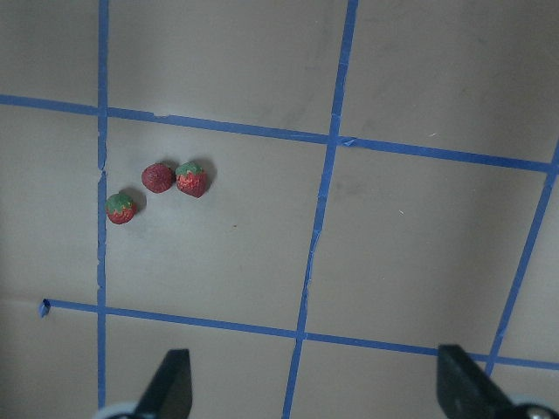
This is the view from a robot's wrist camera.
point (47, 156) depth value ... 43.9 cm
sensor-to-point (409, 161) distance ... 42.9 cm
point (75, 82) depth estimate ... 41.7 cm
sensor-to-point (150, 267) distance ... 47.4 cm
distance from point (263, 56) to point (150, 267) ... 26.8 cm
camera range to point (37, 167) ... 44.3 cm
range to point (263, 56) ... 40.4 cm
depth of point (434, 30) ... 39.2 cm
